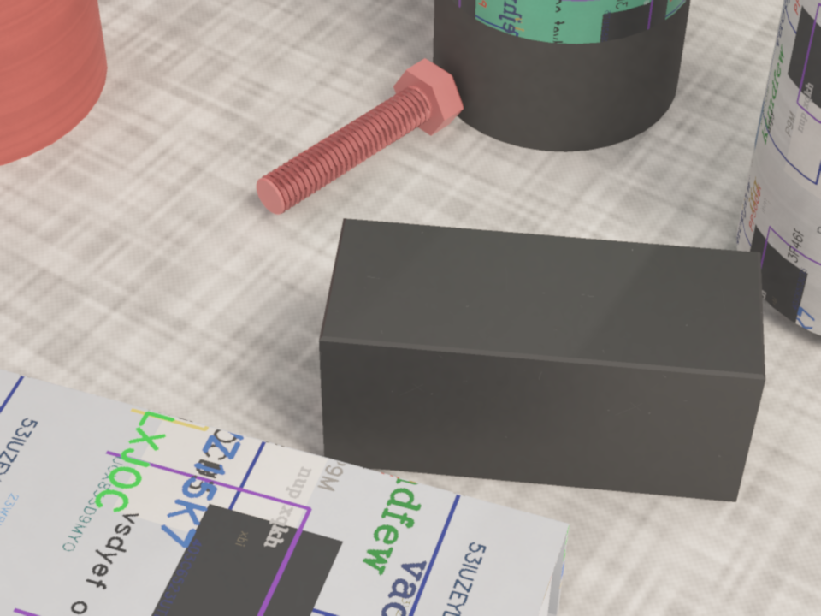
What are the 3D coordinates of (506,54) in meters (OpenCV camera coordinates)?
(0.027, -0.072, 0.486)

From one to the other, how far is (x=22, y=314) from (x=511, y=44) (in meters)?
0.154

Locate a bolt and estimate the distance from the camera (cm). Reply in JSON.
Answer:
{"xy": [365, 136], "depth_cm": 49.0}

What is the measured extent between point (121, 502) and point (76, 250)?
0.122 meters

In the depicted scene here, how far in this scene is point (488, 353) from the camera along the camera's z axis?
1.275ft

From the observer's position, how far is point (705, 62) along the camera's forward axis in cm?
53.6

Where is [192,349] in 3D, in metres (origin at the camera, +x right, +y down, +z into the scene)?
(-0.057, 0.011, 0.451)

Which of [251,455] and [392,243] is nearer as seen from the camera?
[251,455]

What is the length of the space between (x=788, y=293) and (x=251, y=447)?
0.499 feet

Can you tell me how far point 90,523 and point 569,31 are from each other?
7.75 inches

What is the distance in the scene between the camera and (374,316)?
0.395 meters

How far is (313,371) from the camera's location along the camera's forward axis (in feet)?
1.464

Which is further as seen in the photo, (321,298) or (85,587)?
(321,298)

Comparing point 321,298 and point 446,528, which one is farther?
point 321,298

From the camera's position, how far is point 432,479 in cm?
42.2

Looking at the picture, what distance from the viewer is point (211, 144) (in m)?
0.508

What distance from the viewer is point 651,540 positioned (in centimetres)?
41.0

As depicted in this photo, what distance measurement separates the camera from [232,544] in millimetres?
366
